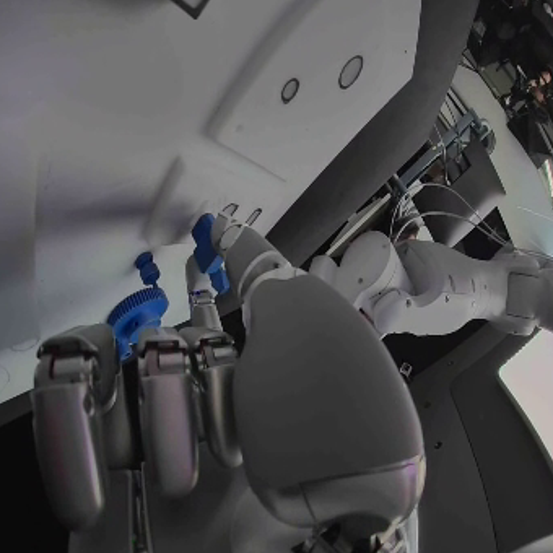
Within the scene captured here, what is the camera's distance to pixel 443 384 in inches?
89.93

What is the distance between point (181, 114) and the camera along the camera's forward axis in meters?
0.08

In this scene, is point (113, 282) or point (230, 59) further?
point (113, 282)

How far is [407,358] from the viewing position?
290.7cm

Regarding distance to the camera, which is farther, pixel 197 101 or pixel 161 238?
pixel 161 238

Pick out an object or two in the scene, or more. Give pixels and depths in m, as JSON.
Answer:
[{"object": "toothed blue gear", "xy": [139, 316], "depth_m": 0.164}]

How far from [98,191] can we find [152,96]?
1.55 inches

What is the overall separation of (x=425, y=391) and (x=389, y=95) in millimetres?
3223

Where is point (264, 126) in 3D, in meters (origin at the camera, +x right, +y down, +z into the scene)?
(-0.006, -0.069, 0.116)

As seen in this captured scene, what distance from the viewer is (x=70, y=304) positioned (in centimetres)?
9.9

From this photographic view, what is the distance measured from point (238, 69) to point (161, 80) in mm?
37

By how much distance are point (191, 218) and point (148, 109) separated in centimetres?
7.2

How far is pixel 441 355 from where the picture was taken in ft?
8.87

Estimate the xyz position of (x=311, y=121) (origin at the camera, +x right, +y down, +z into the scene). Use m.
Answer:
(0.026, -0.087, 0.141)

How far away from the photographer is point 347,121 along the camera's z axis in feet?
0.57

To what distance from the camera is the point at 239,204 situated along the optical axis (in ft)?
0.54

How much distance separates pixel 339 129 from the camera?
0.578ft
